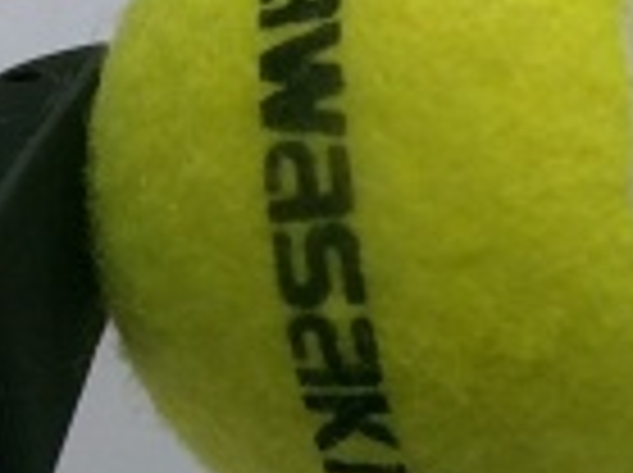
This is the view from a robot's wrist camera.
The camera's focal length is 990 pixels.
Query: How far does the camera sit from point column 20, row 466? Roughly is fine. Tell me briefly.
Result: That's 9 centimeters.
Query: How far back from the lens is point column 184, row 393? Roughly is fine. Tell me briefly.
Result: Maybe 9 centimeters.
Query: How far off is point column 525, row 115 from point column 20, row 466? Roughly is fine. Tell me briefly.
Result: Straight line: 5 centimeters.
